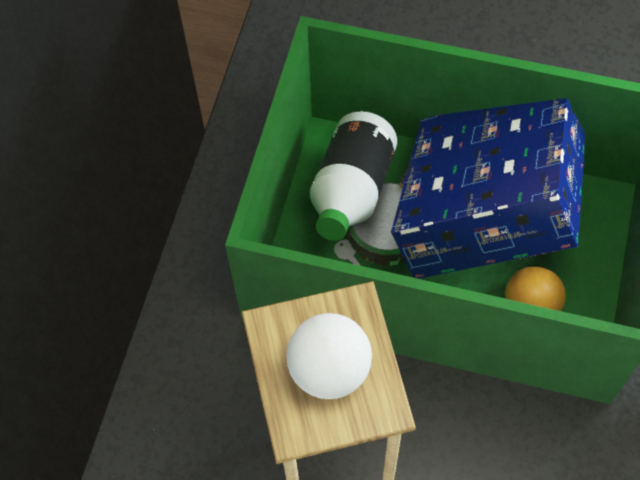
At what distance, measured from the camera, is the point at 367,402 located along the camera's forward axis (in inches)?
30.96

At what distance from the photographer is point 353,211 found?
1.089 metres

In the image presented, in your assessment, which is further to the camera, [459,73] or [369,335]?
[459,73]

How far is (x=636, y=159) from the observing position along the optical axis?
1.165 m

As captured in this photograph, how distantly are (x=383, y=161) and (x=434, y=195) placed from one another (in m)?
0.088

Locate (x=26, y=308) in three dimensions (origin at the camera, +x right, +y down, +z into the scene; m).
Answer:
(-0.359, 0.084, 1.371)

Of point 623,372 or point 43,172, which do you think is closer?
point 623,372

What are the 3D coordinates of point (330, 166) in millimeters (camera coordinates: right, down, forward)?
(10, -72, 1102)

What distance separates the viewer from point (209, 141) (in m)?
1.247

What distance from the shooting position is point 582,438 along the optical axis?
3.576 ft

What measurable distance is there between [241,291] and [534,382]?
302 mm

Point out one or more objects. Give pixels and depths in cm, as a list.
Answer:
- box (491, 187): 103.3 cm
- ball (329, 356): 74.2 cm

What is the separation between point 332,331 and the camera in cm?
74.9

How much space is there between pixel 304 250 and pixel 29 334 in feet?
1.389

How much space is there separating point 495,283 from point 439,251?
0.452 ft

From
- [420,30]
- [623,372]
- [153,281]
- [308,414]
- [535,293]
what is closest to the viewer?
[308,414]

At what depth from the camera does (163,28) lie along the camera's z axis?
1.657m

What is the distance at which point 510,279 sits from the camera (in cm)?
112.0
